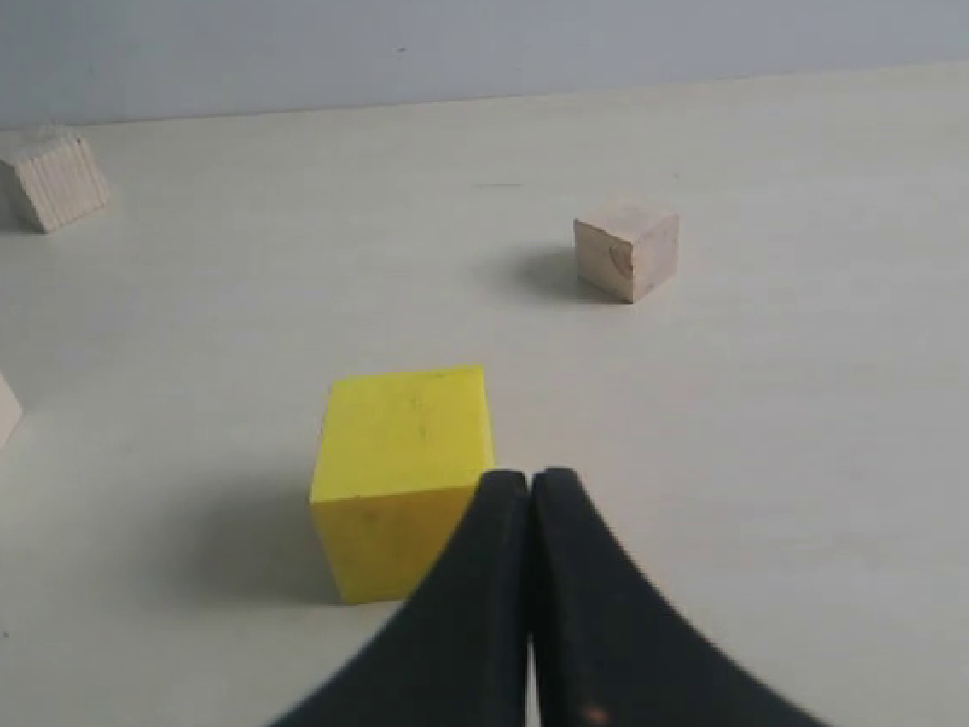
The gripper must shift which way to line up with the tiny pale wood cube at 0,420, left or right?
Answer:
left
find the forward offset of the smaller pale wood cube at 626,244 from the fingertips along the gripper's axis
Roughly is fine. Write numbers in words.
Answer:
twelve inches
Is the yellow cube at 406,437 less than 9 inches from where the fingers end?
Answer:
yep
